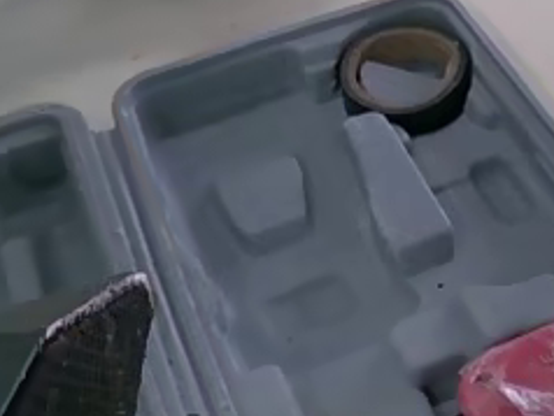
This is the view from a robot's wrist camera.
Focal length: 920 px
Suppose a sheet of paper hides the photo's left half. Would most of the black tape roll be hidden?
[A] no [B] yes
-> [A] no
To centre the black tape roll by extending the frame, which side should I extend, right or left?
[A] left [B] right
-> [B] right
